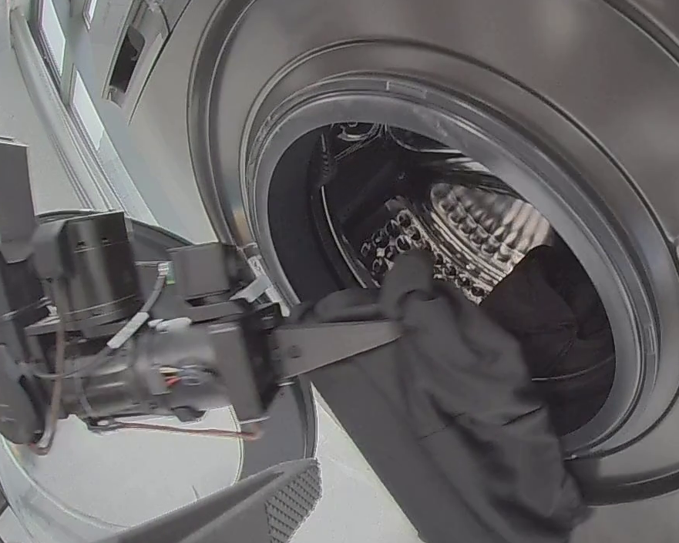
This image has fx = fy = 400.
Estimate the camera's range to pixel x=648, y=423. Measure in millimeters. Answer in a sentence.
In camera coordinates, pixel x=648, y=423 has a depth of 179 millimeters.
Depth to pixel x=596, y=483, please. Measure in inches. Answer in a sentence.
From the lens, pixel x=596, y=483 is about 10.0 inches away.
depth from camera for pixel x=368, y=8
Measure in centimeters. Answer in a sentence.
The camera is separated from pixel x=368, y=8 by 15.4 centimeters.
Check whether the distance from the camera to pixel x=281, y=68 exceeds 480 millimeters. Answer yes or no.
No.
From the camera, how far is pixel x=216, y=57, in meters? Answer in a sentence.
Pixel x=216, y=57 sits 0.246 meters from the camera.
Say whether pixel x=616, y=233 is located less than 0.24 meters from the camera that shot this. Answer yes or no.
Yes.
